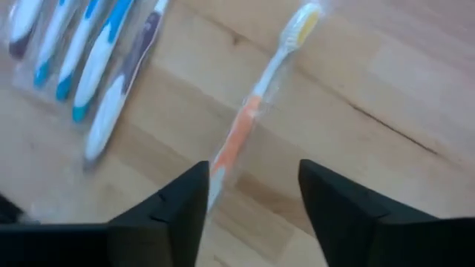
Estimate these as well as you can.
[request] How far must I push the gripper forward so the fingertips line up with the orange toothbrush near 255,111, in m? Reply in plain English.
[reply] Moving straight along its axis, the tool tip reaches the level of the orange toothbrush near 255,111 after 0.058 metres.
